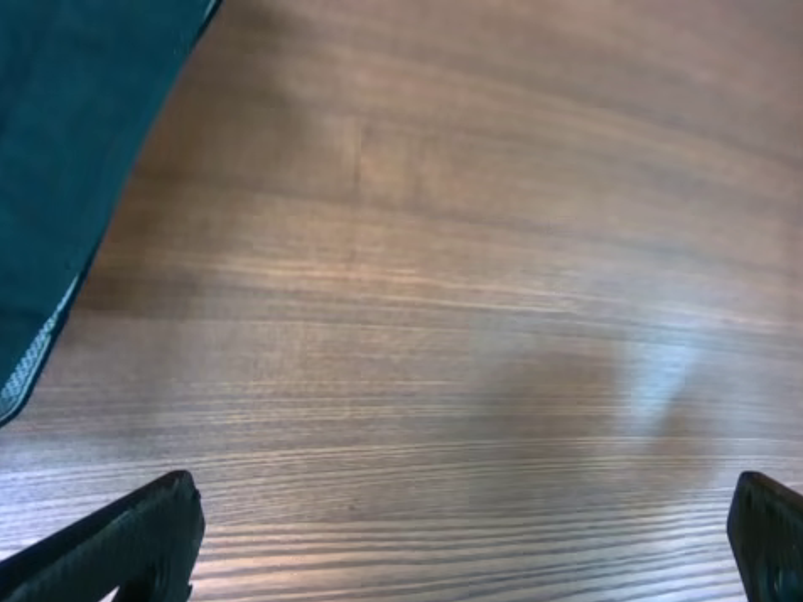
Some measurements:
**Question:** What two moves in the plane normal to the approach direction would put the TCP in line with the fabric at pixel column 54, row 69?
**Answer:** 13.3 centimeters to the left, 6.3 centimeters up

